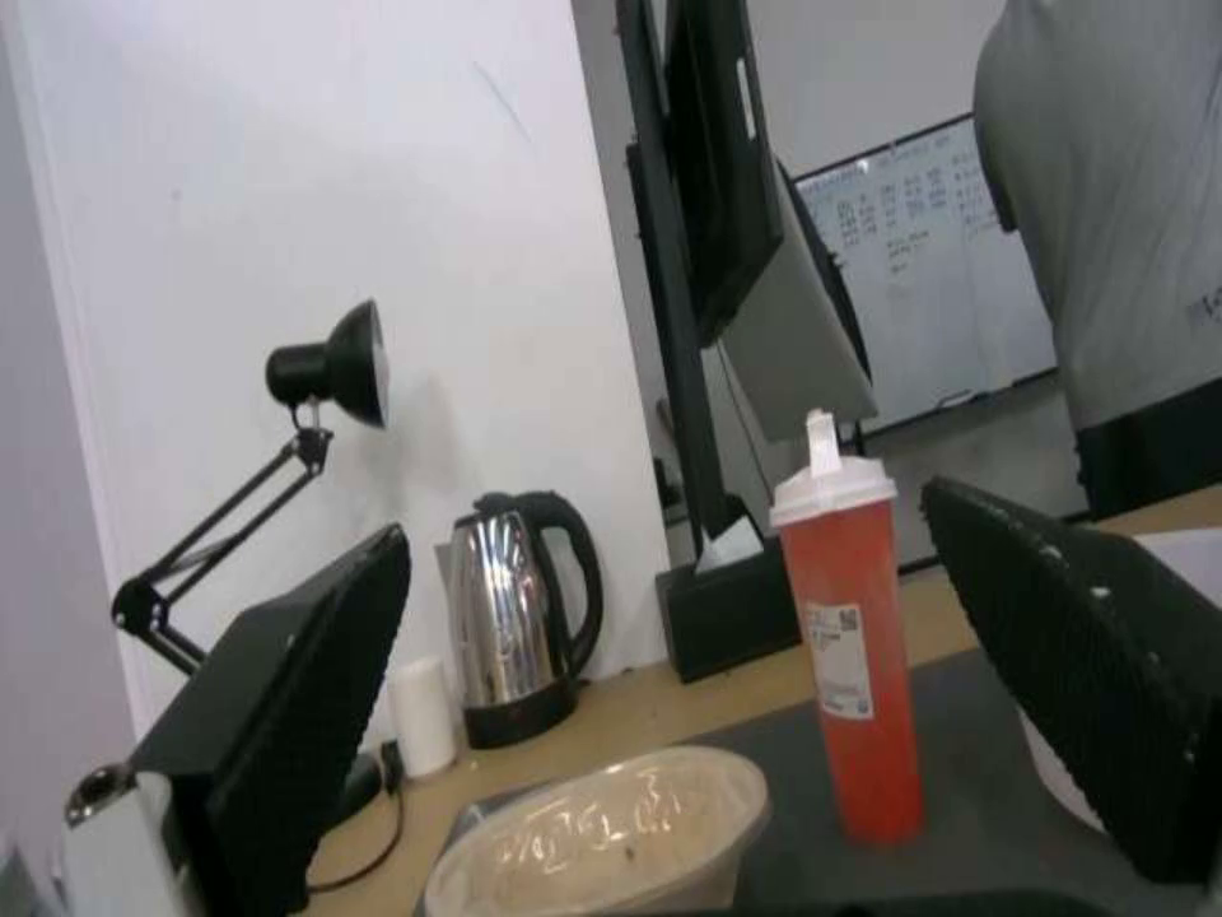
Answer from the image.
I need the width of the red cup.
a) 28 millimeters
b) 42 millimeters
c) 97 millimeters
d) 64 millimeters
d) 64 millimeters
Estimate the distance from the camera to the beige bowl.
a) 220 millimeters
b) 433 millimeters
b) 433 millimeters
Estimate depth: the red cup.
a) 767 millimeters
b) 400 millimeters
b) 400 millimeters
